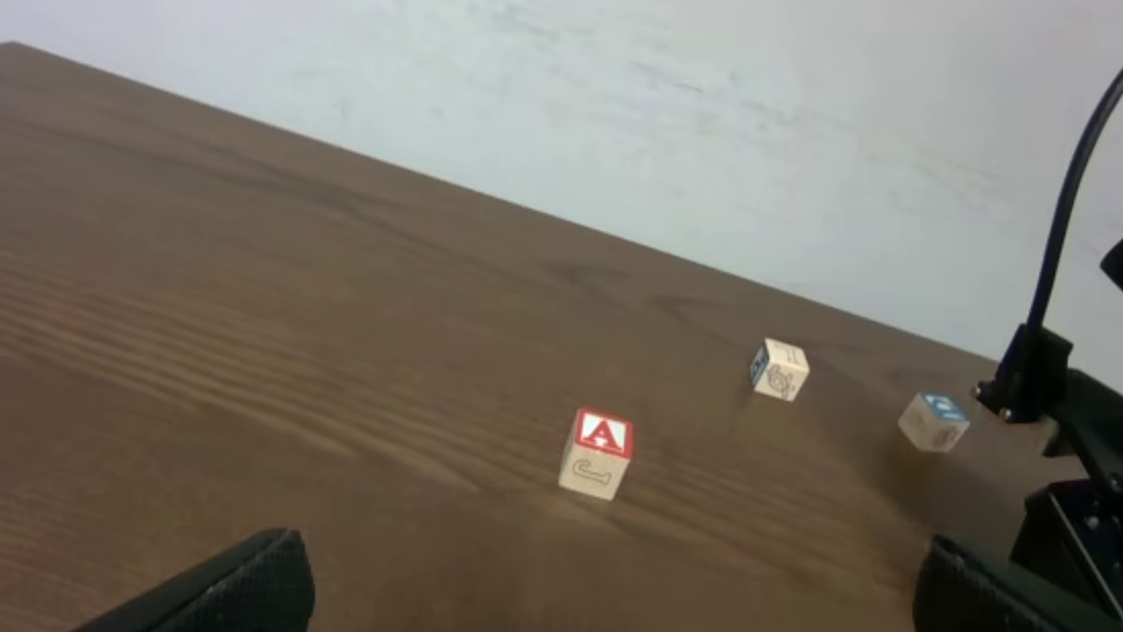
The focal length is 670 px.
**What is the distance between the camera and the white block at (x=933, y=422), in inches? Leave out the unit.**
18.3

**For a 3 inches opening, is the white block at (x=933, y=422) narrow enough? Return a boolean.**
True

